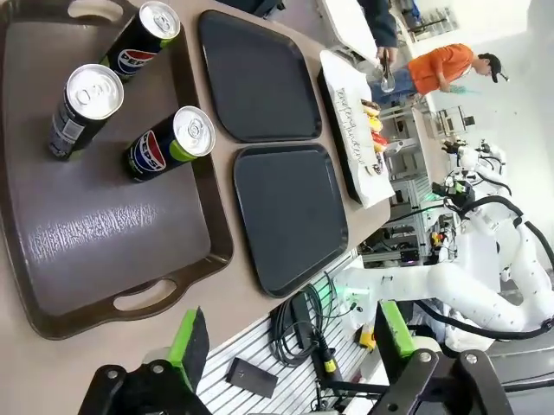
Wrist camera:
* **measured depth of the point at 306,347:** 0.848 meters
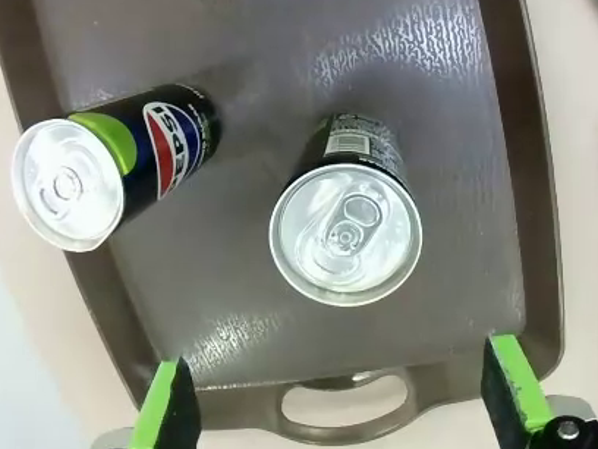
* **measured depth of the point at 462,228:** 0.294 meters
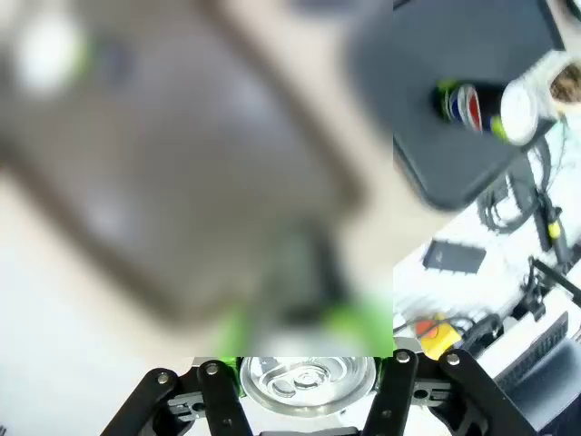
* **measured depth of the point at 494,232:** 0.630 meters
